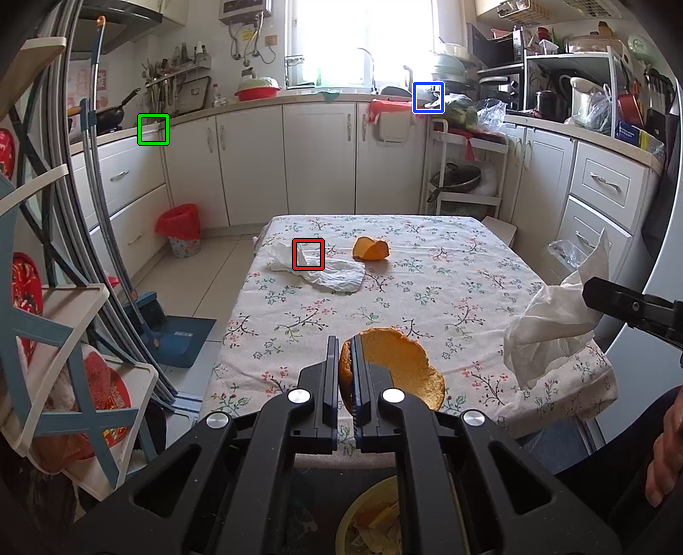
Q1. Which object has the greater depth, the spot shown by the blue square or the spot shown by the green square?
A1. The spot shown by the blue square

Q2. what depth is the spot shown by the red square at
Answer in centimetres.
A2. 43.8 cm

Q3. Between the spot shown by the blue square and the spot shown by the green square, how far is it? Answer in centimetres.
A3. 175.4 cm

